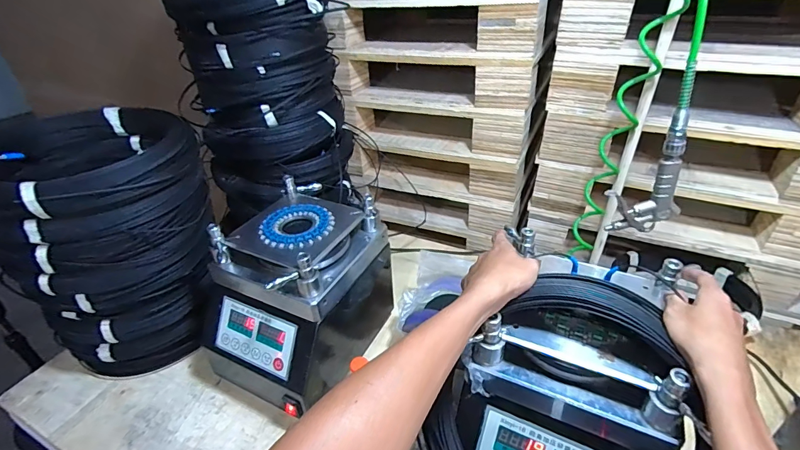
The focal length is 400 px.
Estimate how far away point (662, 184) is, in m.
0.53
